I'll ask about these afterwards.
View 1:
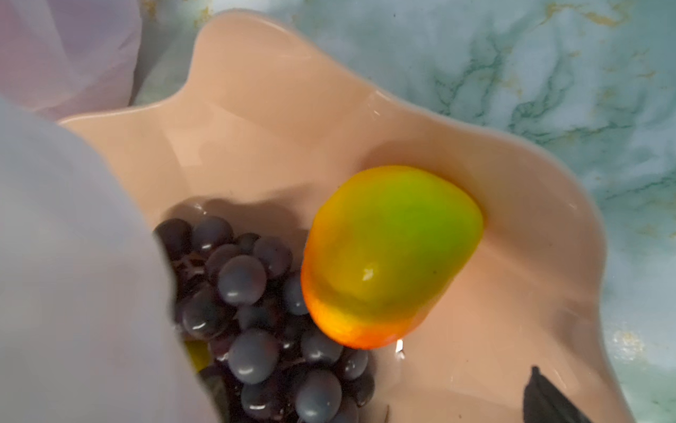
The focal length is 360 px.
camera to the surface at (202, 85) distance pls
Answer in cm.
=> 13.1
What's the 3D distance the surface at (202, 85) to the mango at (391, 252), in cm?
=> 9.0
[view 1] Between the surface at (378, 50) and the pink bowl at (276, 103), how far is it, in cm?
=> 5.4
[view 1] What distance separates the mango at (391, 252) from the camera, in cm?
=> 9.6
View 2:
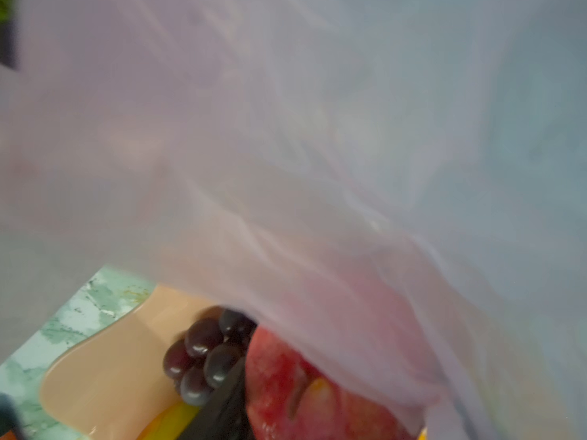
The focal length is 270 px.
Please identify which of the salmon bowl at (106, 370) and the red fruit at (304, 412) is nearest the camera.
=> red fruit
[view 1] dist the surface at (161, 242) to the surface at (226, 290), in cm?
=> 4.4
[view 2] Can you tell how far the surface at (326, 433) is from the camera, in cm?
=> 6.9
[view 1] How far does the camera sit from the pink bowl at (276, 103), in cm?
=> 13.3
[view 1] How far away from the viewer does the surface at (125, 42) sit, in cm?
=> 17.6
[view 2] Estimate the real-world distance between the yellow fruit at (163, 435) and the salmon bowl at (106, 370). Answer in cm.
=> 4.1
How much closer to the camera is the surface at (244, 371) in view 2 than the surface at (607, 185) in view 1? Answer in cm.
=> 4.5
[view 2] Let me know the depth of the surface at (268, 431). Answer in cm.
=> 7.3
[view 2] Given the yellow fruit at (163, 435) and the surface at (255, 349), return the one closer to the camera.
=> surface at (255, 349)
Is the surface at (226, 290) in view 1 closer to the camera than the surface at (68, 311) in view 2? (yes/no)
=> Yes
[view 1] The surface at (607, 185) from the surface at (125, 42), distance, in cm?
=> 22.0
